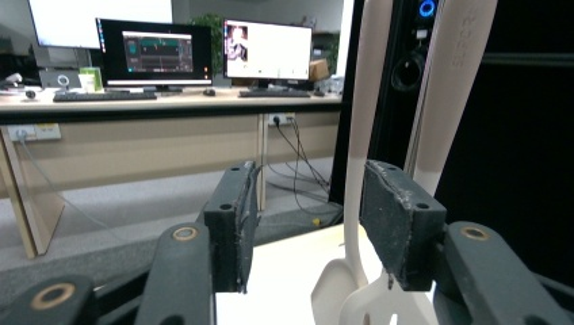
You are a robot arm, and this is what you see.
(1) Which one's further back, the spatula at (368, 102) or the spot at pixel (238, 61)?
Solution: the spot at pixel (238, 61)
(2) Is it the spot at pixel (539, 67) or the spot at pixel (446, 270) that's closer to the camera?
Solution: the spot at pixel (446, 270)
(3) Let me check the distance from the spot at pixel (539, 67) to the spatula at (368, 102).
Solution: roughly 112.2 centimetres
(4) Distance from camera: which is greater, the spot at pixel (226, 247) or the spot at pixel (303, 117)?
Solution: the spot at pixel (303, 117)
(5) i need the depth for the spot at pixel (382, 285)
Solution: roughly 22.5 centimetres
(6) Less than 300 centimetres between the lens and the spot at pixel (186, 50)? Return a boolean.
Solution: true
